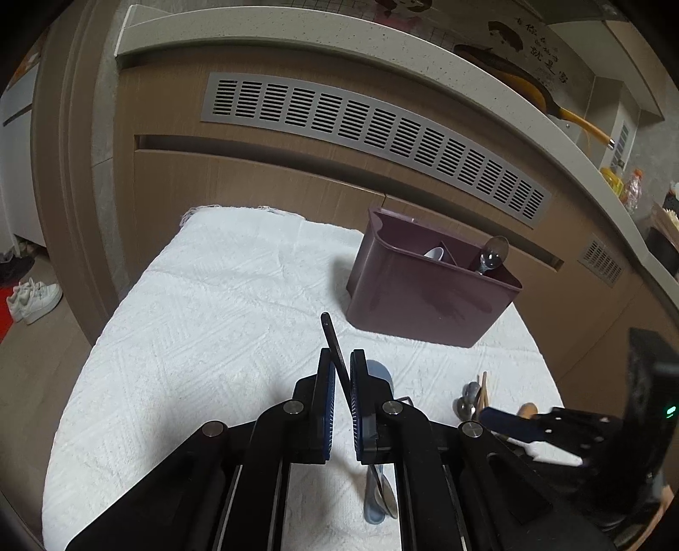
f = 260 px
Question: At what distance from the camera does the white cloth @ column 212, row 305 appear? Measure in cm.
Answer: 23.9 cm

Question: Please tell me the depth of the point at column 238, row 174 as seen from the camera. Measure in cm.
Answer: 34.8 cm

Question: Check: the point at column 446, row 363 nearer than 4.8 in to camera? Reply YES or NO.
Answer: NO

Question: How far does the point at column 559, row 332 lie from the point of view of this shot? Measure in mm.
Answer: 562 mm

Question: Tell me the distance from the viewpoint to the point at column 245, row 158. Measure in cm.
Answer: 34.0 cm

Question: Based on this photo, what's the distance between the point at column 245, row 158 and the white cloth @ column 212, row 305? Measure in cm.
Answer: 23.4 cm

